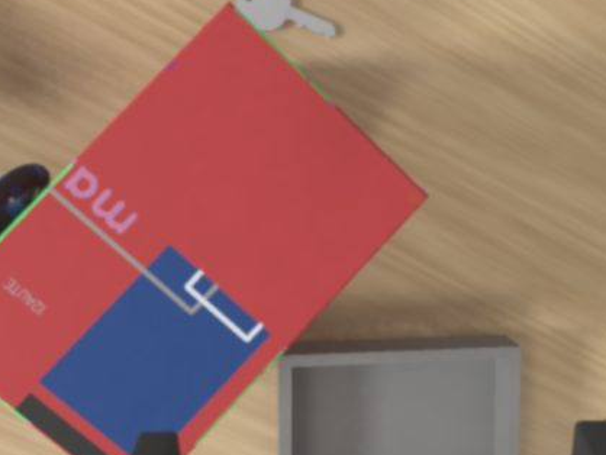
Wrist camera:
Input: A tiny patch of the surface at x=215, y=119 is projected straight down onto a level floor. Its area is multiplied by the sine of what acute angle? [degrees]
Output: around 90°
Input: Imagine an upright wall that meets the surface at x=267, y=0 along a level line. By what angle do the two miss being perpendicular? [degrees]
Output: around 0°
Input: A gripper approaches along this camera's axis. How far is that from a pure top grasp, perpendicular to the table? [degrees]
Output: around 7°
